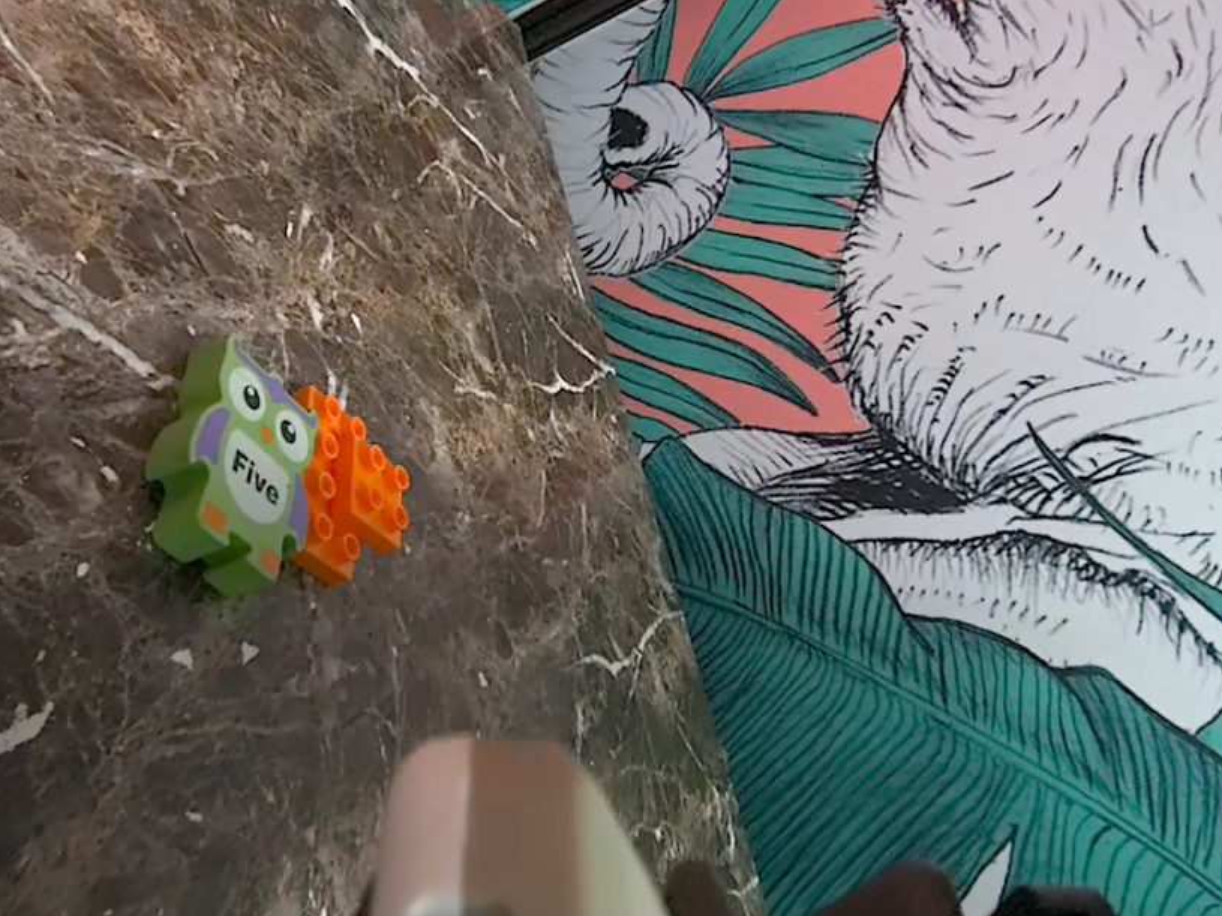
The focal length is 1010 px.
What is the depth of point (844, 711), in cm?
74.0
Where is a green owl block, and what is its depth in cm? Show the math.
Location: (227, 465)
Endpoints: (197, 563), (278, 380)
Span in the image = sqrt((278 - 197)^2 + (563 - 380)^2) = 200 px
Physical span: about 6.6 cm
Depth = focal length * physical span / span in the image = 1010 * 6.6 / 200 = 33.3 cm
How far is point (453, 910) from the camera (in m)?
0.063
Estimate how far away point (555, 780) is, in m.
0.070
